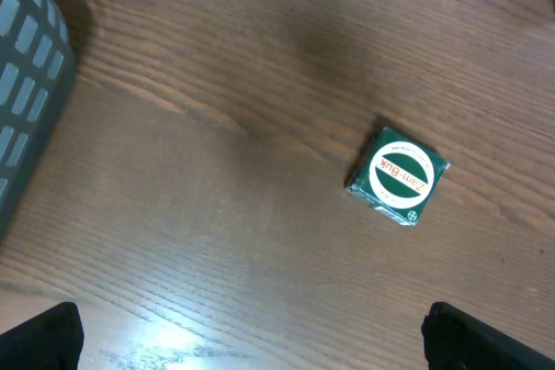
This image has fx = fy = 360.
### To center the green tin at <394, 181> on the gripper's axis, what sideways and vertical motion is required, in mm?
You'd move 121 mm to the right and 46 mm down.

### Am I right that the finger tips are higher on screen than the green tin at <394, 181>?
No.

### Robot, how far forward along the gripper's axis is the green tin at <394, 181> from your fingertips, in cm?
Approximately 20.1 cm.

